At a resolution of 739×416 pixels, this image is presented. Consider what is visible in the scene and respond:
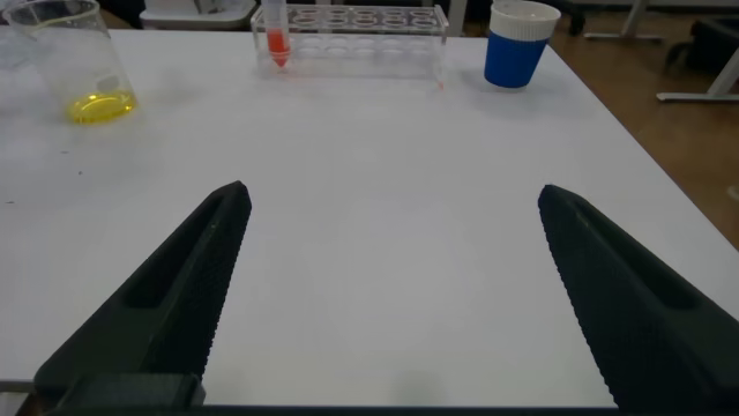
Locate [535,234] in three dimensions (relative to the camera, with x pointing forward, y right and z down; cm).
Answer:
(30.5, 13.8, 1.8)

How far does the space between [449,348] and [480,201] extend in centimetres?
14.4

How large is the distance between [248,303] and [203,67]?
40.3 cm

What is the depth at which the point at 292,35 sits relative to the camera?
48.2cm

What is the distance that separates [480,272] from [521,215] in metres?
0.076

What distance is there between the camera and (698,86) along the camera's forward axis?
2.154 m

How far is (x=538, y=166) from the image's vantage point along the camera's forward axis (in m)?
0.369

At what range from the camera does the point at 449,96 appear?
47.2 cm

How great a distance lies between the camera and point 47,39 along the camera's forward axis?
346 millimetres

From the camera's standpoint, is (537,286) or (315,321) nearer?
(315,321)

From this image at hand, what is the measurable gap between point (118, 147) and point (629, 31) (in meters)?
3.324

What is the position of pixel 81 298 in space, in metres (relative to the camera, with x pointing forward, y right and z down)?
(0.255, -0.196, 0.059)

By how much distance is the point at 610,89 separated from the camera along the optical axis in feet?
6.897

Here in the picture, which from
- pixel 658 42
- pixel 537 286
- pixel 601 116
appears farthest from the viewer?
pixel 658 42

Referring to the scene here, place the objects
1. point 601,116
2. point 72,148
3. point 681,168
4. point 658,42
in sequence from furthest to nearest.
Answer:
point 658,42 > point 681,168 > point 601,116 > point 72,148

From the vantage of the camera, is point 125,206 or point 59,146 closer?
point 125,206

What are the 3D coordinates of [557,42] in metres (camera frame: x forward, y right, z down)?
(2.607, 1.338, -1.192)

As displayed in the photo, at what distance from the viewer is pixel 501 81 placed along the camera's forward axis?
0.480 metres

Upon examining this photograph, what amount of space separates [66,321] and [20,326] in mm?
28

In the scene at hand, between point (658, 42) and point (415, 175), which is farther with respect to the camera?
point (658, 42)

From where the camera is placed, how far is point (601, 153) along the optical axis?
38.8cm

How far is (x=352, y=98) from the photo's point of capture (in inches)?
18.22

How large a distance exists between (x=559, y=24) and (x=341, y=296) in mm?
3395
